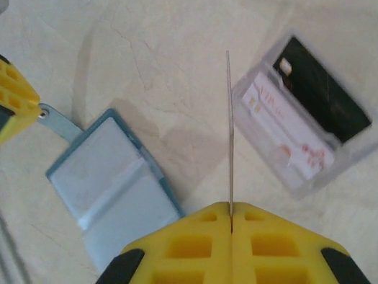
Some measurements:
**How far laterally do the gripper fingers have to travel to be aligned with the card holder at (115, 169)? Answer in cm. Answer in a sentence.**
In the left-right direction, the card holder at (115, 169) is displaced from the claw by 11.3 cm to the left.

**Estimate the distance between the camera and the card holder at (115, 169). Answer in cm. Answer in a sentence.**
Measured from the camera, the card holder at (115, 169) is 28.1 cm away.

